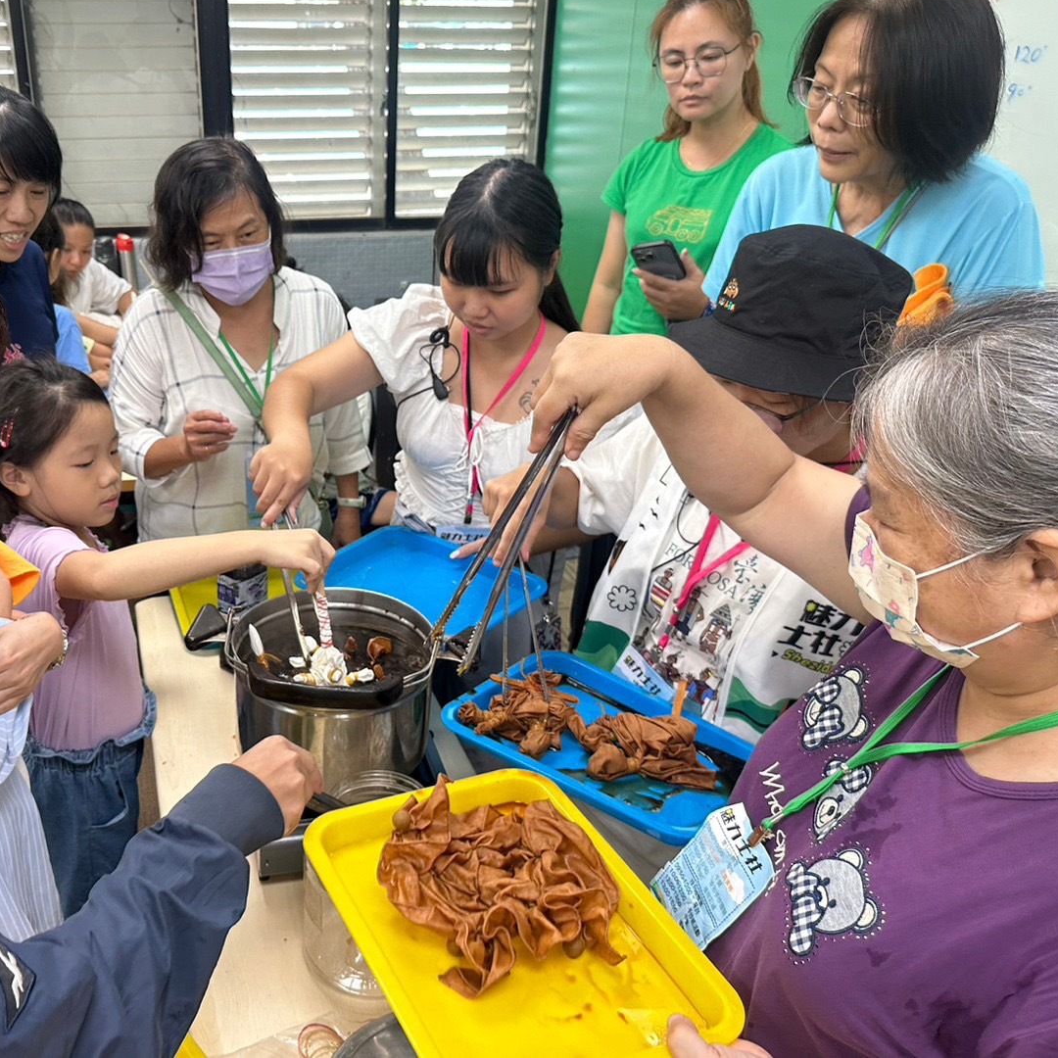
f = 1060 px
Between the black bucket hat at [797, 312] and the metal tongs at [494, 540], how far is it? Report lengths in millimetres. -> Approximately 455 millimetres.
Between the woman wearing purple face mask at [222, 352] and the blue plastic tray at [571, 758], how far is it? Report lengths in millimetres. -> Approximately 1136 millimetres.
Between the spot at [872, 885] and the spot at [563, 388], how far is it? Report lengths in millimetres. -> Approximately 566 millimetres.
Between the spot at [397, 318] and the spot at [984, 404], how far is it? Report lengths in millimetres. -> Approximately 1212 millimetres.
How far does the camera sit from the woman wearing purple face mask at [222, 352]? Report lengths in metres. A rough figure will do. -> It's 2.04 metres away.
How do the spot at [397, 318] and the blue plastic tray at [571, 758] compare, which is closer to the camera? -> The blue plastic tray at [571, 758].
